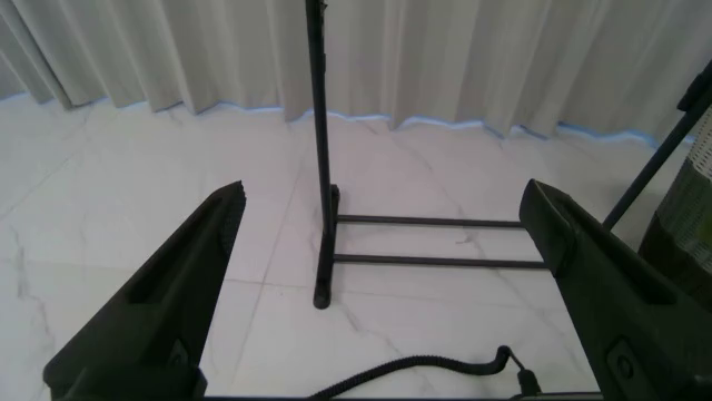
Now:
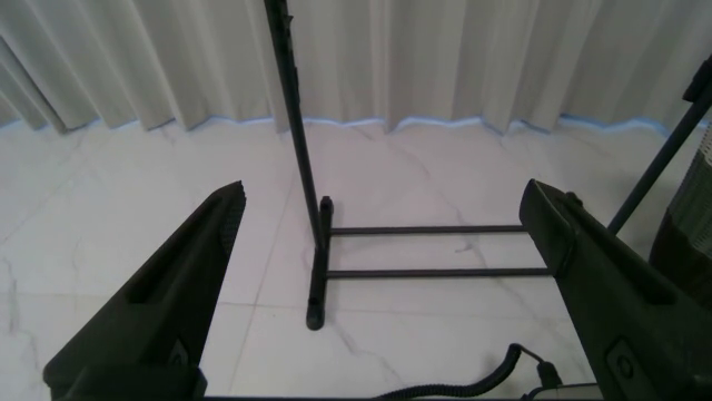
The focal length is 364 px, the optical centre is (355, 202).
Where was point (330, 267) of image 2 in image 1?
[337, 251]
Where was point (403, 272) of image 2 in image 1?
[406, 259]
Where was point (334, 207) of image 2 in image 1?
[340, 196]
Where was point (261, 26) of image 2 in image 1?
[279, 16]
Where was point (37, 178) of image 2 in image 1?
[43, 151]
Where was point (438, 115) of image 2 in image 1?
[442, 115]
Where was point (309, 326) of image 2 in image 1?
[316, 305]
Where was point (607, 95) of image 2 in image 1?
[603, 106]
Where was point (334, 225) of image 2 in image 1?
[340, 212]
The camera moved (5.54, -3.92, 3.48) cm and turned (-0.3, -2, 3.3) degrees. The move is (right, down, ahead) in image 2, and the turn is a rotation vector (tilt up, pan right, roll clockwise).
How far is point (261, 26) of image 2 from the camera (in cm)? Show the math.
Same point in image 1: (279, 16)
Lens distortion: small
Without the rotation = (279, 16) rotated by (0.3, 2, -3.3) degrees = (281, 19)
Shift in x = 281 - 261 = 20 px
Pixels from centre = 281 - 355 = -74 px
Depth = (focal length * move right - pixels from centre * move ahead) / shift = (364 * 5.54 - (-74) * 3.48) / 20 = (2016.56 - (-257.52)) / 20 = 2274.08 / 20 = 113.7 cm
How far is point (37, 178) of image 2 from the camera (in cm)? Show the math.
Same point in image 1: (43, 151)
Lens distortion: small
Without the rotation = (43, 151) rotated by (0.3, 2, -3.3) degrees = (62, 168)
Shift in x = 62 - 37 = 25 px
Pixels from centre = 62 - 355 = -293 px
Depth = (focal length * move right - pixels from centre * move ahead) / shift = (364 * 5.54 - (-293) * 3.48) / 25 = (2016.56 - (-1019.64)) / 25 = 3036.2 / 25 = 121.4 cm
